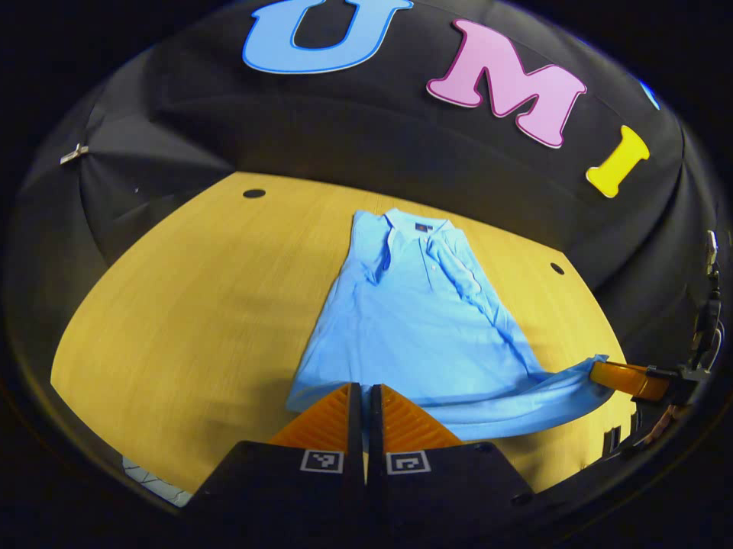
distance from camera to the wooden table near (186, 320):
24 cm.
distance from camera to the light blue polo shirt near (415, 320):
31 cm.
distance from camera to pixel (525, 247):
61 cm.
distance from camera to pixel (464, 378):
25 cm.
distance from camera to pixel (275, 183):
56 cm.
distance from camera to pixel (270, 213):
45 cm.
